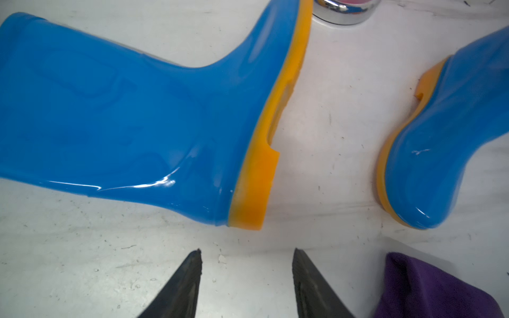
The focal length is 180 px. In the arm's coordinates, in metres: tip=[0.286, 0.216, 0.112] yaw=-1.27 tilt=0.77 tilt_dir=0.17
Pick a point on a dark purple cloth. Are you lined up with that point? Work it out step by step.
Dark purple cloth: pixel (423, 292)
Where the gripper would land if lowered straight down: (243, 240)
Gap right in the image ≈ 0.160 m
Gap up in the image ≈ -0.038 m
Image right, in the arm's axes = (cos(yaw), sin(yaw)) = (cos(-1.27), sin(-1.27)) = (0.296, -0.955)
Image up, in the arm's axes = (-sin(yaw), cos(yaw)) = (0.955, 0.296)
Move = gap right × image right + gap up × image up = 0.160 × (0.296, -0.955) + (-0.038) × (0.955, 0.296) = (0.011, -0.164) m
Goal = tip + move = (0.286, 0.216) + (0.011, -0.164) = (0.297, 0.052) m
Distance to move = √(0.011² + (-0.164)²) = 0.164 m
Lined up (within 0.02 m)? 0.164 ≥ 0.02, so no
